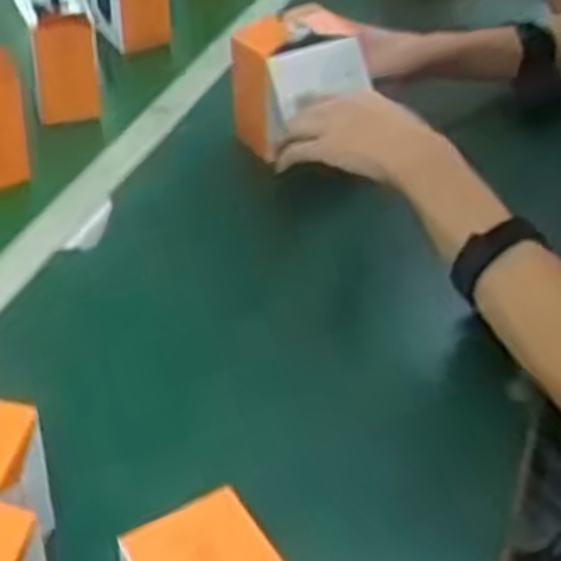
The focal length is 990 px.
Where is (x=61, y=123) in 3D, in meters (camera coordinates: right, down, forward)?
(-0.232, -0.166, 1.031)

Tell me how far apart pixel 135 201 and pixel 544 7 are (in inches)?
25.02

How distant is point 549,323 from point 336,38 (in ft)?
1.288

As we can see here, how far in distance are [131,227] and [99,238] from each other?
0.032 metres

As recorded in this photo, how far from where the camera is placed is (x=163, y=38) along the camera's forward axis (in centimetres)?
113.5

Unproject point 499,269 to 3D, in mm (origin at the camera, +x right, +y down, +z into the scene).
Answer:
(149, -9, 700)

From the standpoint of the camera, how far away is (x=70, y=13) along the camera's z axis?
3.424ft

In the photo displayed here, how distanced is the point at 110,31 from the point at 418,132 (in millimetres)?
564

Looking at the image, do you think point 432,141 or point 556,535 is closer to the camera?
point 432,141

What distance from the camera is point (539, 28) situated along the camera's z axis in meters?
1.073

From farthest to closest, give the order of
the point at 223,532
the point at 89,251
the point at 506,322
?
the point at 89,251 > the point at 506,322 > the point at 223,532

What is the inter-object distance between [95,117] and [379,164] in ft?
1.222

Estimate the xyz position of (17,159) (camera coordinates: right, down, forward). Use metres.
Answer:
(-0.249, -0.114, 0.919)

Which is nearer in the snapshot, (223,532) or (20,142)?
(223,532)

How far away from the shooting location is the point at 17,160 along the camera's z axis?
3.020 ft

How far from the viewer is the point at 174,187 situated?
36.93 inches

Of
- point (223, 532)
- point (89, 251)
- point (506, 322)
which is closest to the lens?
point (223, 532)

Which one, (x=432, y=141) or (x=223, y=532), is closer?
(x=223, y=532)

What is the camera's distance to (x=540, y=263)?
681 millimetres

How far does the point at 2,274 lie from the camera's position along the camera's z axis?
32.09 inches

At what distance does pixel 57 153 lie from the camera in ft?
3.451

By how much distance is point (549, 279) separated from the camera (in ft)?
2.225

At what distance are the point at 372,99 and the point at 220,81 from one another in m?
0.315
